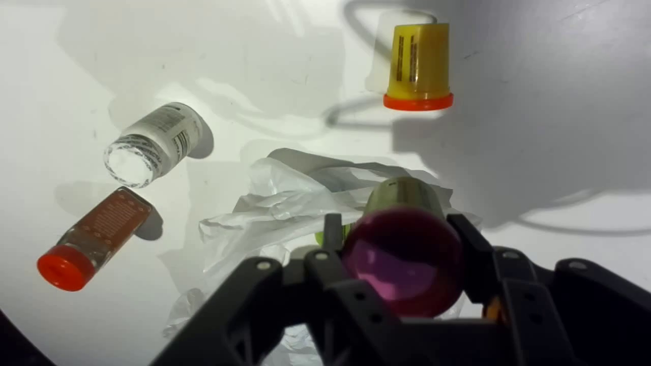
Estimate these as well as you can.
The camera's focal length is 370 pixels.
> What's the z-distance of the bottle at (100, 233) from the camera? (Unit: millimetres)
354 millimetres
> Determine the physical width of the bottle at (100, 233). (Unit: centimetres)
4.4 centimetres
